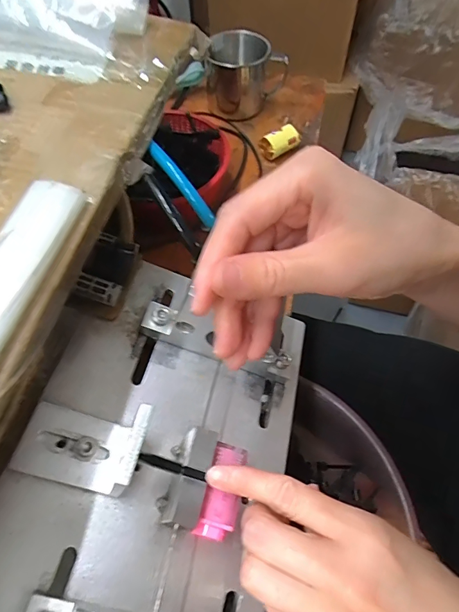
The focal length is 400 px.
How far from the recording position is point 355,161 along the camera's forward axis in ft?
3.13

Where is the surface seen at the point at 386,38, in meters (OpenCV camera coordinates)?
(0.452, -0.772, 1.166)

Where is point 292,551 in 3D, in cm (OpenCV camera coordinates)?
(2.7, 10.6, 17.5)

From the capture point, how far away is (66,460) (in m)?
0.22

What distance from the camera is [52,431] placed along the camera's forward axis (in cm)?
22.2

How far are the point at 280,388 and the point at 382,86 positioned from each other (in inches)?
53.33

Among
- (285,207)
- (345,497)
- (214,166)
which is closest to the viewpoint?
(285,207)

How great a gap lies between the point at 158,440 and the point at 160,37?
0.28 meters

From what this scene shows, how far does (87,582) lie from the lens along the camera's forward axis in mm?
201

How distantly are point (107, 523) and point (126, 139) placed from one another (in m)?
0.21

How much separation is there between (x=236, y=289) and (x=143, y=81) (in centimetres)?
18.9

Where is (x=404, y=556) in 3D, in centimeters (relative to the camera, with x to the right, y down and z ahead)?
(7.3, 10.4, 16.8)

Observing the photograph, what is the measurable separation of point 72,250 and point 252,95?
36.6 centimetres

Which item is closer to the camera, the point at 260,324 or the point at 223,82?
the point at 260,324

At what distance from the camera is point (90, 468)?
0.22 metres

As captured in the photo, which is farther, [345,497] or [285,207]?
[345,497]

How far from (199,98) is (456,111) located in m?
1.11

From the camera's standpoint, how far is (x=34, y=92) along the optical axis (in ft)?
0.83

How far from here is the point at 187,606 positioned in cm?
21.0

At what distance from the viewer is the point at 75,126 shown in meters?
0.24

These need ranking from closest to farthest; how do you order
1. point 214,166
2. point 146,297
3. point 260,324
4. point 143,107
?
point 260,324, point 143,107, point 146,297, point 214,166

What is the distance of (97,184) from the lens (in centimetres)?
21.2

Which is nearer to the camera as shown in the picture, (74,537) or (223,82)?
(74,537)
